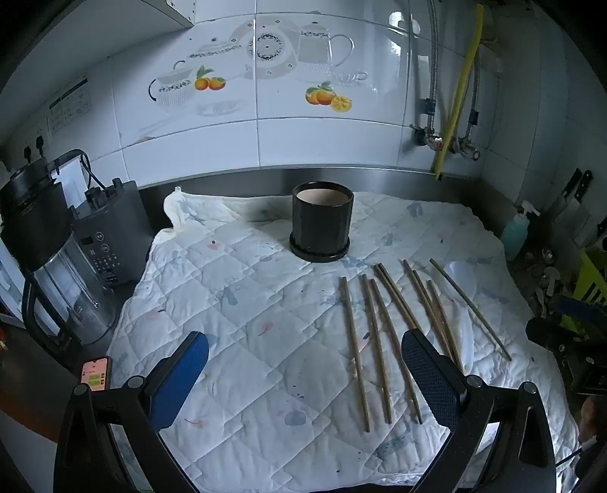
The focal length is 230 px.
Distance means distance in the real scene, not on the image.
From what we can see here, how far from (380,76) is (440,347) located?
0.528m

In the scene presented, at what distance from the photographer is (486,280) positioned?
14.51 inches

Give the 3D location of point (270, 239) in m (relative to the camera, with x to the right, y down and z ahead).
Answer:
(-0.066, -0.045, 0.457)

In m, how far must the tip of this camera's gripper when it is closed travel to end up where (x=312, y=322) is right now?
0.190

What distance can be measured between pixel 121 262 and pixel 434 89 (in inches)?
28.59

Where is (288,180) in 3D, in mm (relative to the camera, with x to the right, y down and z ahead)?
(-34, -177, 483)

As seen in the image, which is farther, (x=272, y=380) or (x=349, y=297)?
(x=349, y=297)

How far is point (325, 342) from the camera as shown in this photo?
0.290m

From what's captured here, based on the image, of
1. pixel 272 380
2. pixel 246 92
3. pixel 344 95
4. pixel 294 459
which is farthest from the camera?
pixel 344 95

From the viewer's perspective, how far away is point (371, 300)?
1.123 ft

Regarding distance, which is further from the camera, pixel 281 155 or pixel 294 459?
pixel 281 155

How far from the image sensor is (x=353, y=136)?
457 mm

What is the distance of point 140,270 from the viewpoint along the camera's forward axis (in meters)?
0.372

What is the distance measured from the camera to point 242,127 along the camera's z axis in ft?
1.355

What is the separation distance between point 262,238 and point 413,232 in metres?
0.333

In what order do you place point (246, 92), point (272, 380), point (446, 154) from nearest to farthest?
point (272, 380) < point (246, 92) < point (446, 154)

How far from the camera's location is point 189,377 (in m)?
0.083

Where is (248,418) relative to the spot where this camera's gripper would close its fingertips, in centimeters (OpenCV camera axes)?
(-6.1, 13.7, 8.1)

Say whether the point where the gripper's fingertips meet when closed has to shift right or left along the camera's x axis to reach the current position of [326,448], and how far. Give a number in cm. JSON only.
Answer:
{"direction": "right", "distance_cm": 2.4}

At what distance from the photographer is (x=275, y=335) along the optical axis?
29.8 cm

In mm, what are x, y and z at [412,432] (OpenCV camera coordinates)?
(123, 191, 190)

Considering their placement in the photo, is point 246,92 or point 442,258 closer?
point 246,92

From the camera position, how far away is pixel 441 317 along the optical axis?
31.0 centimetres

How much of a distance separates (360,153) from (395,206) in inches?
5.95

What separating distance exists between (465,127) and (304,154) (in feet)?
1.422

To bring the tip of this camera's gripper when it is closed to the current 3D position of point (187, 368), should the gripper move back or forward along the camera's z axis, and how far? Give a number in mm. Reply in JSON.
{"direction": "back", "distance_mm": 49}

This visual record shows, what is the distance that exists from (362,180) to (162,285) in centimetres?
47.0
